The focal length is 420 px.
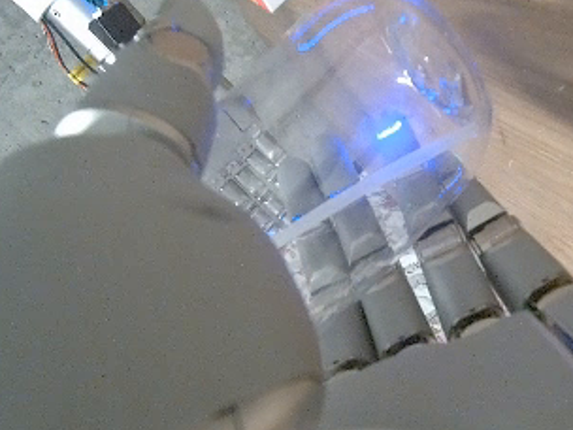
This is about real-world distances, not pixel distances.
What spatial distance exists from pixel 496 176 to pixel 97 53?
0.33m

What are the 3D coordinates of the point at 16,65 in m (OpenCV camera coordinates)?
(-0.416, -0.219, 0.846)

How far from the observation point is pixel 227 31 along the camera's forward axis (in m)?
0.91

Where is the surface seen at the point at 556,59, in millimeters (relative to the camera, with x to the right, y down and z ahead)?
(104, -56, 146)

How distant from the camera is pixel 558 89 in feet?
0.51

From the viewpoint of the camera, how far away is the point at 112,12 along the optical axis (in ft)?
1.27

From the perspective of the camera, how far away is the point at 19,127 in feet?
2.92

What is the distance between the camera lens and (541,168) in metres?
0.21

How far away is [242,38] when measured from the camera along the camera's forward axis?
0.93 m

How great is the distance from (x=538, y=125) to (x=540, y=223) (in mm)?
102

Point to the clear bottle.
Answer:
(392,76)

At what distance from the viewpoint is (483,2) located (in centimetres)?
16.8

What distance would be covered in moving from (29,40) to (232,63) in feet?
1.04

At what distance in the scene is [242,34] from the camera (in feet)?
3.04
